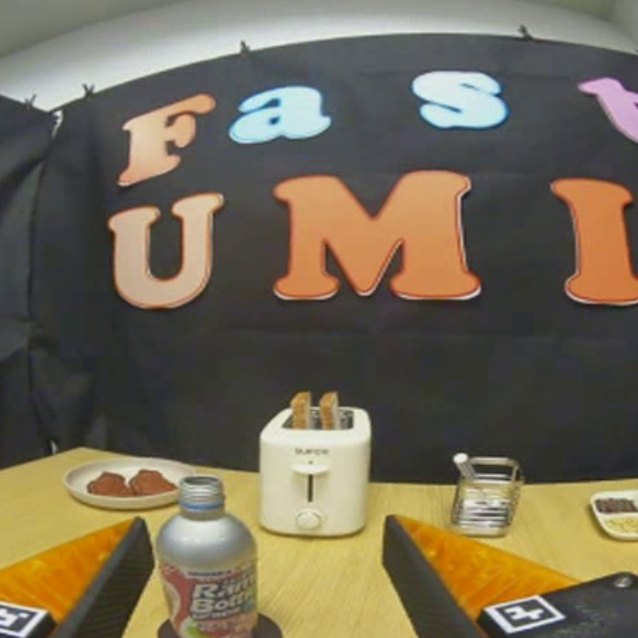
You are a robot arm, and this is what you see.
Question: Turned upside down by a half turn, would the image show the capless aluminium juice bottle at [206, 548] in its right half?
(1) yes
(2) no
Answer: 1

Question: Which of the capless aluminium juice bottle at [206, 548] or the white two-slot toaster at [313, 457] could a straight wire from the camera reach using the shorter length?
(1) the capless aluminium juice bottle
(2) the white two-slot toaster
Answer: 1

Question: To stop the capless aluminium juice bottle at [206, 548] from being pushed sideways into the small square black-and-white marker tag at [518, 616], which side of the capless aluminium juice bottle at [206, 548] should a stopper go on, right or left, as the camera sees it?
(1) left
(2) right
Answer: 2

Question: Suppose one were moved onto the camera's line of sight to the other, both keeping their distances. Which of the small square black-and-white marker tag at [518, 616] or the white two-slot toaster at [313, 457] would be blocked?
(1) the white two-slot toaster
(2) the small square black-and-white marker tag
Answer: 1

